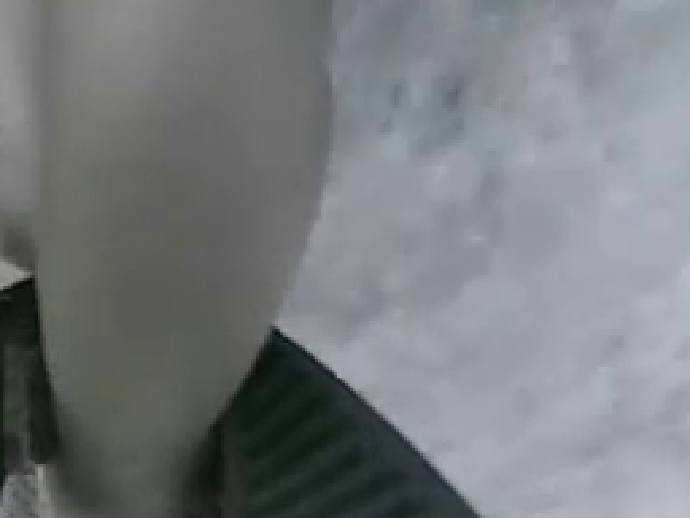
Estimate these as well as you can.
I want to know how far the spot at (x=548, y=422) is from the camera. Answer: 185 millimeters
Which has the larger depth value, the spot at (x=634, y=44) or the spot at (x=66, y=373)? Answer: the spot at (x=634, y=44)
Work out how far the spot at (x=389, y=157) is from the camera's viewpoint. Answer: 159 millimeters
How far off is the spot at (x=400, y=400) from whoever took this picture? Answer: 182 millimeters
